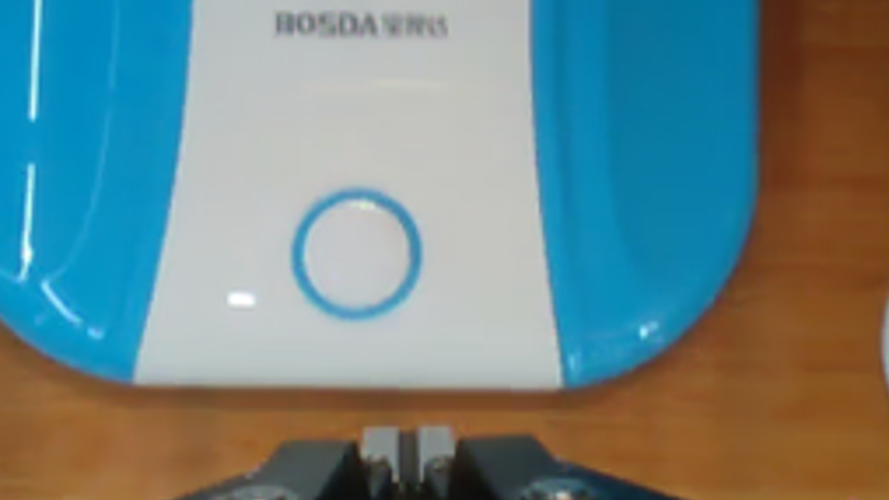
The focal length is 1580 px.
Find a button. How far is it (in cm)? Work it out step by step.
Location: (358, 253)
Edge pixels: (298, 283), (411, 227)
Apparent size = √((411 − 298)² + (283 − 227)²) = 126 px
Actual size ≈ 2.5 cm
Depth = focal length × actual size / apparent size = 1580 × 2.5 / 126 = 31.3 cm
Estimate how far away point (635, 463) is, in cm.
34.5
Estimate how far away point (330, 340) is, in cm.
31.2
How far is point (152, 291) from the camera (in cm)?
31.1
